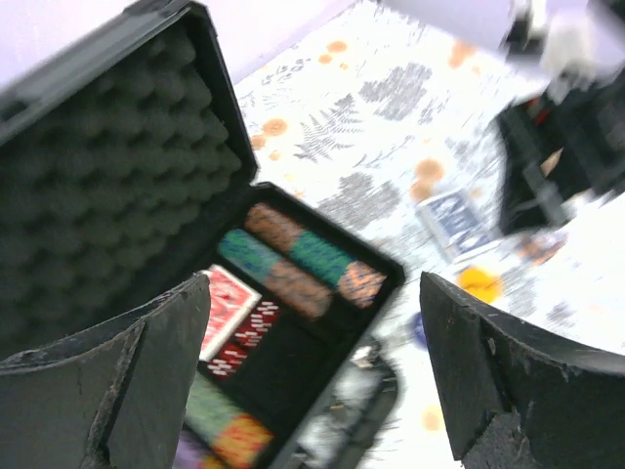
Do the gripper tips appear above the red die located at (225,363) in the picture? yes
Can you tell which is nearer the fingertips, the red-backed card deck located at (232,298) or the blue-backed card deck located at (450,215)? red-backed card deck
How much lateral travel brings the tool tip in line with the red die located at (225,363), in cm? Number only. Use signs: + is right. -9.4
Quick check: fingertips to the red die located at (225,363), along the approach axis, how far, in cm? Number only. 7.4
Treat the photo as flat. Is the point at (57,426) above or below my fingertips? below
